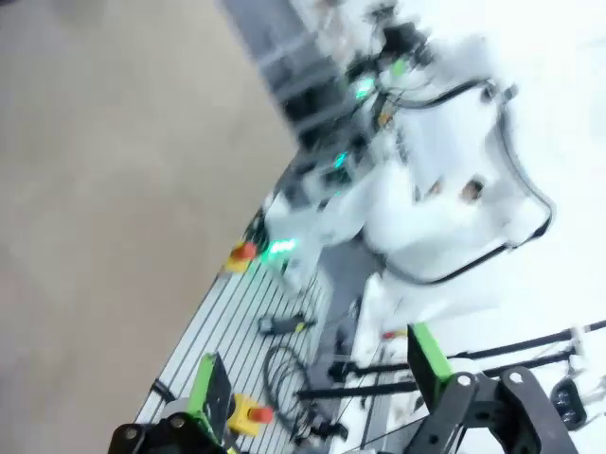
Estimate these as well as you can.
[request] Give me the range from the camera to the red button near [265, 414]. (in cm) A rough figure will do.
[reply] 69 cm or so.
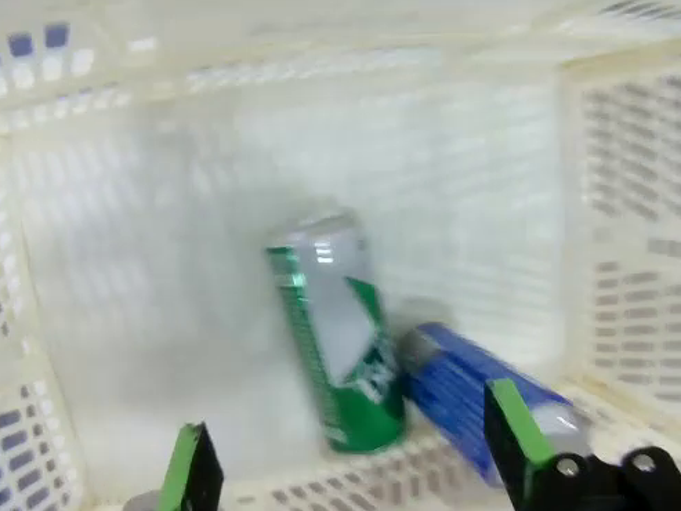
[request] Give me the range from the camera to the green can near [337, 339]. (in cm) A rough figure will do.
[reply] 25 cm or so.
